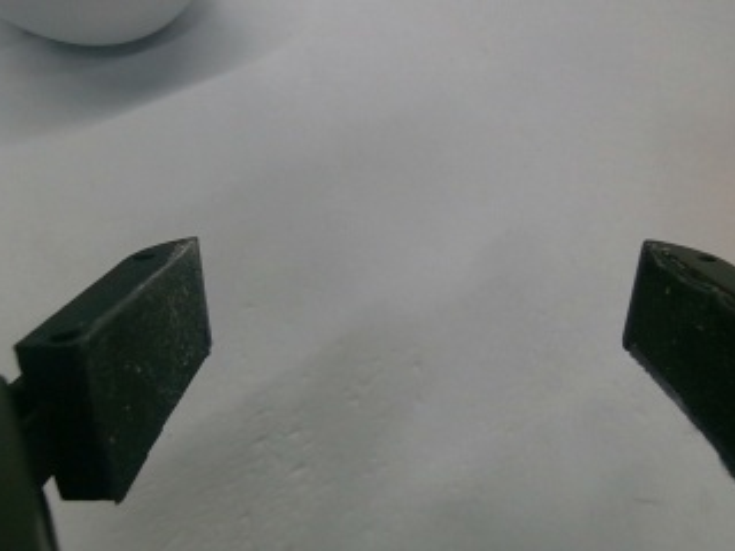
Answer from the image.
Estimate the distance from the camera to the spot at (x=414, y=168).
about 6.7 inches
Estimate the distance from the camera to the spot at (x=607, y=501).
about 4.9 inches
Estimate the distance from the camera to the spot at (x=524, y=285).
about 6.0 inches
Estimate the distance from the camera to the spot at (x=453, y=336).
about 5.6 inches
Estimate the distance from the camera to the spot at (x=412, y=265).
about 6.0 inches
